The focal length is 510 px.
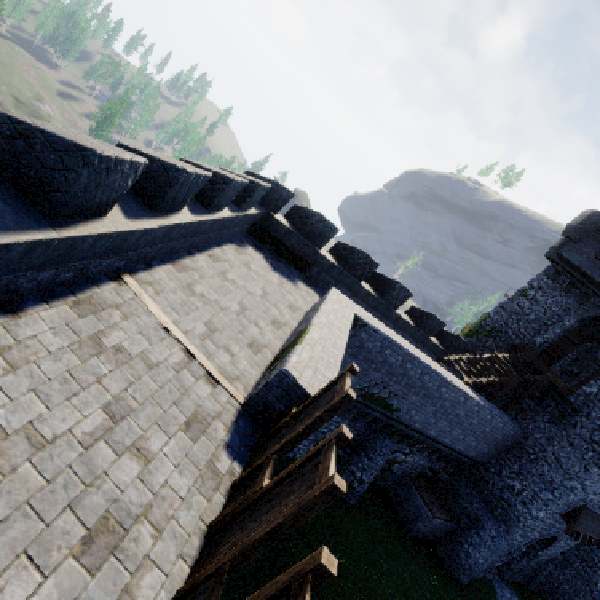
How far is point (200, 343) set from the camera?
340 inches

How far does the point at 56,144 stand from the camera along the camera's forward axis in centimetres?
517

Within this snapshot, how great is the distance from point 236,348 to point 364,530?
15.5m

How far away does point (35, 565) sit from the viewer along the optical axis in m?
3.71

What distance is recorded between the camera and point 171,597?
4518 millimetres

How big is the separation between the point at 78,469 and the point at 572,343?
29.2 meters

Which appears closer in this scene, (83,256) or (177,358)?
(83,256)

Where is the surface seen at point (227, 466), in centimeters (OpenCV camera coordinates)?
(-100, 222, 671)

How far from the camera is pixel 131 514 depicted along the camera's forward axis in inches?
189

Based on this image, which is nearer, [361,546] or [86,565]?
[86,565]

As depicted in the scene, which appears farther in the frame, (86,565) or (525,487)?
(525,487)

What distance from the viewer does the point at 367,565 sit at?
20160mm

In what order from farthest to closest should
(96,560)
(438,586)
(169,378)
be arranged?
1. (438,586)
2. (169,378)
3. (96,560)

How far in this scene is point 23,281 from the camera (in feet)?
17.9

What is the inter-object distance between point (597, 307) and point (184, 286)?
82.5 feet

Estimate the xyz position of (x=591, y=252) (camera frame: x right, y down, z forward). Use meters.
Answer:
(14.75, -2.41, 29.25)

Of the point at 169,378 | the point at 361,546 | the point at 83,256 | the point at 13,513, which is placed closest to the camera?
the point at 13,513

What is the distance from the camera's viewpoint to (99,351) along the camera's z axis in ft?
20.6

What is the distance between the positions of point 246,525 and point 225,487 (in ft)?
5.13

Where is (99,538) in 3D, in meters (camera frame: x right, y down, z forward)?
(-1.81, 2.15, 4.35)

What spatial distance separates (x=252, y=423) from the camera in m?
8.09

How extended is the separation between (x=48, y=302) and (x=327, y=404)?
12.4 feet

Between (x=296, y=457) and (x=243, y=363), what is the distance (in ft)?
43.0
